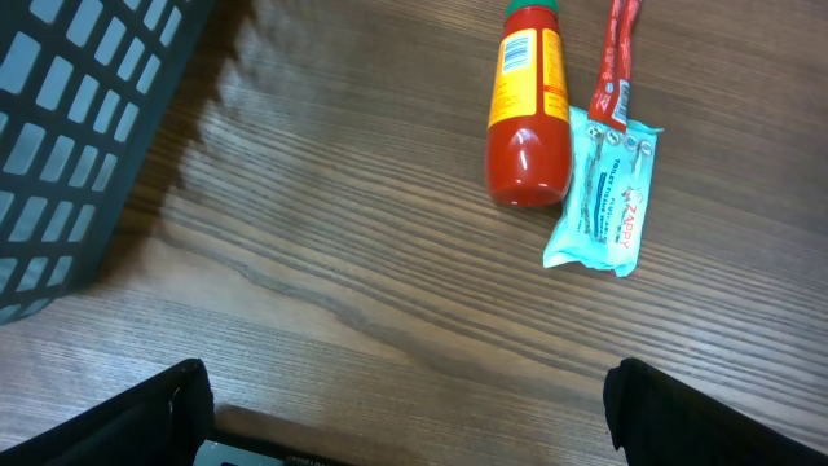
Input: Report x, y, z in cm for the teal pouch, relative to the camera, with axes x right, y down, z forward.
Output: 13.5, 0.0, 30.8
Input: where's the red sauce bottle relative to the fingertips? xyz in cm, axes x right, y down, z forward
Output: 8.0, -9.9, 18.7
